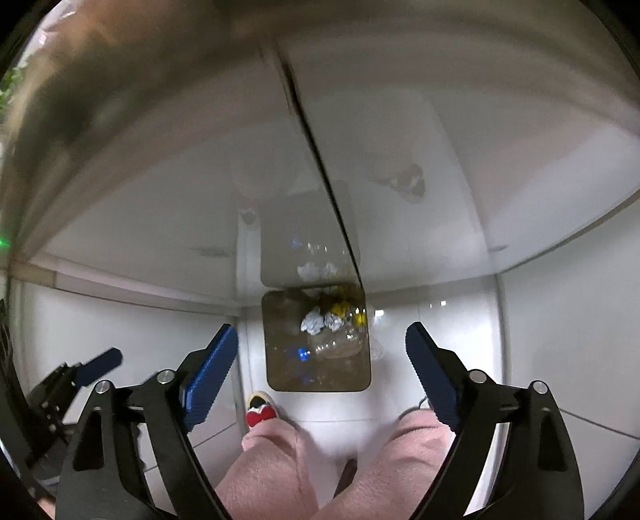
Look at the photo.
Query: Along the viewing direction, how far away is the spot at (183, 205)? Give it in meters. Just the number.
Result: 0.130
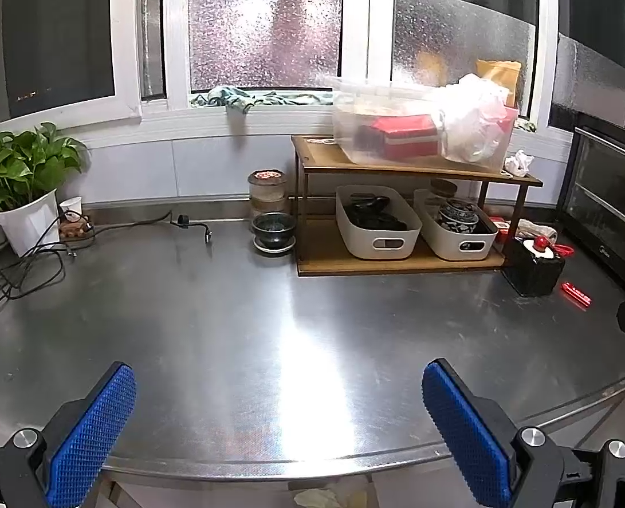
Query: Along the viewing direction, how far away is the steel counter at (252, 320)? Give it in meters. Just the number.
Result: 0.503
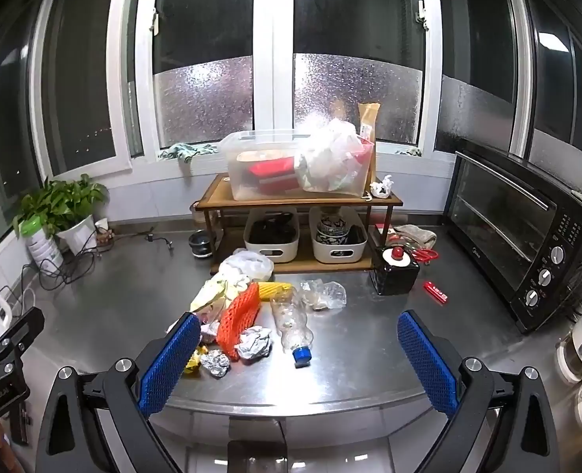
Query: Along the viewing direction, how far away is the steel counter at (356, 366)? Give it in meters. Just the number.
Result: 0.386
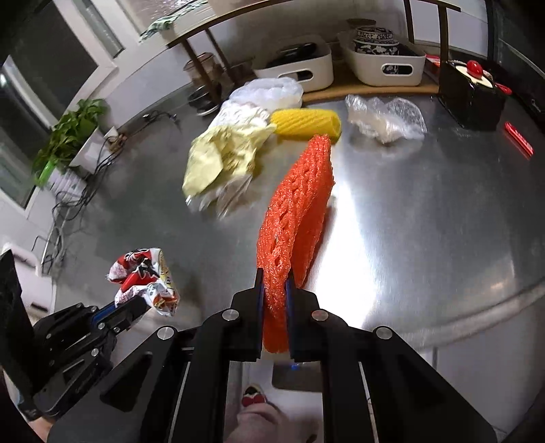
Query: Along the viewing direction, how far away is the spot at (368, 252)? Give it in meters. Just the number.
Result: 0.174
